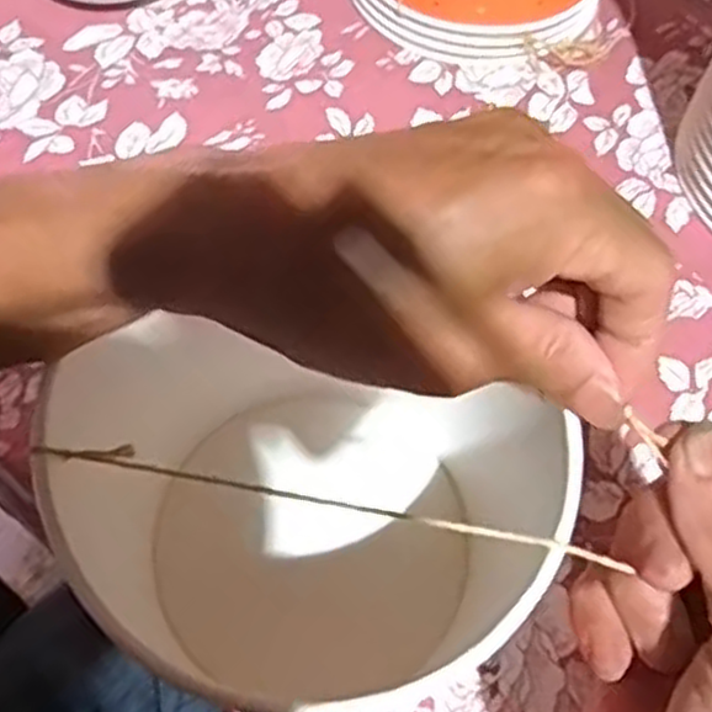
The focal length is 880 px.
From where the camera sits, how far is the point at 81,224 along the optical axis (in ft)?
0.723

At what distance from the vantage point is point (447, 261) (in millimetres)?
213

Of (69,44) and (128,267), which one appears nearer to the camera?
(128,267)

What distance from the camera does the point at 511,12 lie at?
19.74 inches

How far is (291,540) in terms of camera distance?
1.237 ft

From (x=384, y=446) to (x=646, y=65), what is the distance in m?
0.306

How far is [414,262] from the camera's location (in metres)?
0.212

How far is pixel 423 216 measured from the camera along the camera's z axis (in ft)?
0.686

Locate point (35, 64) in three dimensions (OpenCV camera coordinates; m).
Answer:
(-0.196, -0.177, 0.521)

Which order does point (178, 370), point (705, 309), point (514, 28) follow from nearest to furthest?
point (178, 370), point (705, 309), point (514, 28)

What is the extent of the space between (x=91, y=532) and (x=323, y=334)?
19.9cm

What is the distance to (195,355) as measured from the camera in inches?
15.18

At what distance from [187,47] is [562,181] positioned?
1.269ft

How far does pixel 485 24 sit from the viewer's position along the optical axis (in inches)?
19.84

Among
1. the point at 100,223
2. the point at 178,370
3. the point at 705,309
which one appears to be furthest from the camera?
the point at 705,309

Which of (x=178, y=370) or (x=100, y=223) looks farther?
(x=178, y=370)

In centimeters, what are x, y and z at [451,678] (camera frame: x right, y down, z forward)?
(3.7, 12.5, 36.4)

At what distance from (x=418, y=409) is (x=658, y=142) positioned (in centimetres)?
23.0

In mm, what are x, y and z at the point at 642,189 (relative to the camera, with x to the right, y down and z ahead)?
(158, -93, 483)

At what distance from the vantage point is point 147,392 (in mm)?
384

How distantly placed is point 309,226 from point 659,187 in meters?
0.333

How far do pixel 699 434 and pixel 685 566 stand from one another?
0.116 ft
